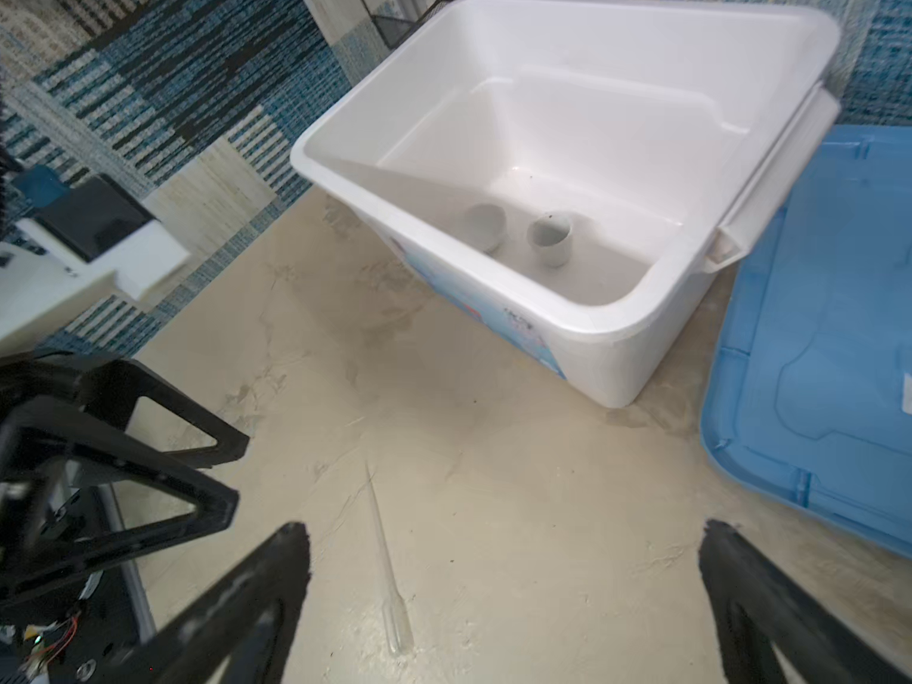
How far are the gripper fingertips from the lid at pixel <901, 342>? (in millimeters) 341 mm
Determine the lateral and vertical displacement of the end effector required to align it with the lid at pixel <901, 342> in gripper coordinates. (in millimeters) 283 mm right and 52 mm down
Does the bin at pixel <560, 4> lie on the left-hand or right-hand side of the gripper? Right
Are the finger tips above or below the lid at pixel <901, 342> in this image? Below
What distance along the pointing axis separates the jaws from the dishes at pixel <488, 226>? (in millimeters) 375 mm
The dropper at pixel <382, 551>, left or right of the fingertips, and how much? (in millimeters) 97 mm left
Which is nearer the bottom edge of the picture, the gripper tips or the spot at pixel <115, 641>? The spot at pixel <115, 641>
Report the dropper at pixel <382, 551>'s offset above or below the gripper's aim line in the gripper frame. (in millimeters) 214 mm down
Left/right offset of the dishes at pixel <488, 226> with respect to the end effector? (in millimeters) 14 mm left
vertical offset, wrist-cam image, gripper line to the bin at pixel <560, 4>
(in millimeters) 154 mm up
